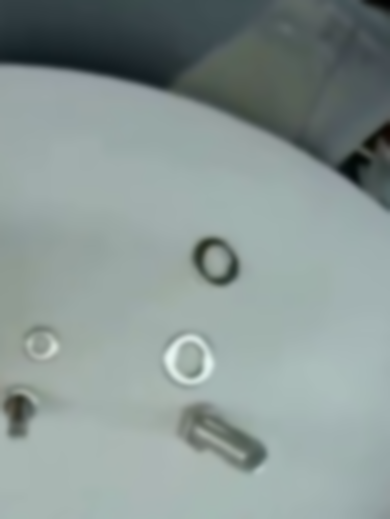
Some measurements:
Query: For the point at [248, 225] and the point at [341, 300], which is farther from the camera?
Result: It would be the point at [341, 300].
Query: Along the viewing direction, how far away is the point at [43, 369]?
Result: It's 170 millimeters away.
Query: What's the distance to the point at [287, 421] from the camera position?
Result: That's 246 millimeters.
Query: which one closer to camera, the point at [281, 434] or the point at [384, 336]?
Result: Looks like the point at [281, 434].
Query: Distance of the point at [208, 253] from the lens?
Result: 234 millimeters, roughly.
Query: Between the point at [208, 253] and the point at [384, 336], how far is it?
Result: Somewhere around 237 millimeters.
